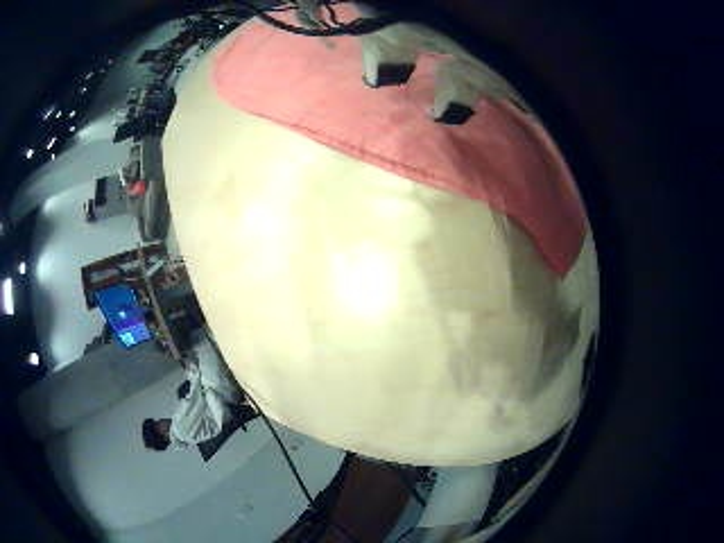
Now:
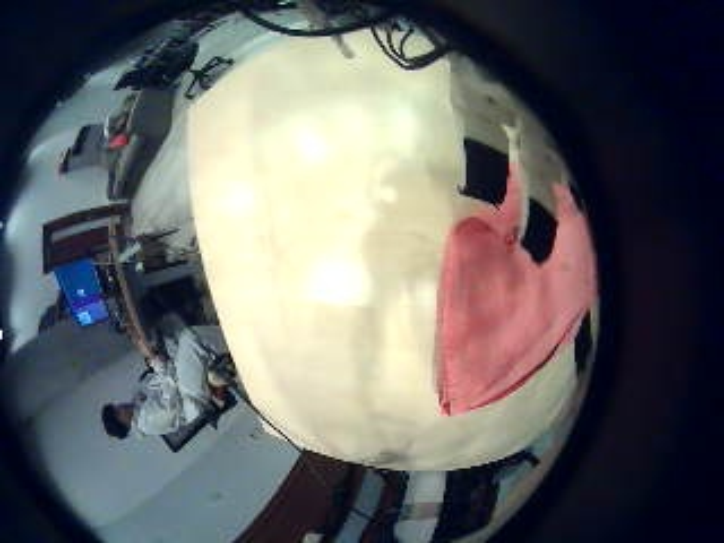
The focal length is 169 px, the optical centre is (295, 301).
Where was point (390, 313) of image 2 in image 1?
[240, 165]
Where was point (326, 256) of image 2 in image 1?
[206, 166]
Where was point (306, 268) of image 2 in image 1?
[202, 182]
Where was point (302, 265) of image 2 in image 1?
[200, 183]
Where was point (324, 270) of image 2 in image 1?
[207, 175]
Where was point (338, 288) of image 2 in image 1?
[214, 179]
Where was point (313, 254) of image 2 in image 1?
[202, 171]
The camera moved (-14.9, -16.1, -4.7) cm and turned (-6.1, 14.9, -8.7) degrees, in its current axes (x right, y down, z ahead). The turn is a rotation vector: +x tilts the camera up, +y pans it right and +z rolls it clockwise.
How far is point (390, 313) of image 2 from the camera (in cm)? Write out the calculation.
Match in image 1: (240, 165)
Lens distortion: too large to triangulate
Estimated depth ≈ 14.6 cm
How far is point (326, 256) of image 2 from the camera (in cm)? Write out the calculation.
Match in image 1: (206, 166)
Lens distortion: too large to triangulate
Estimated depth ≈ 15.8 cm
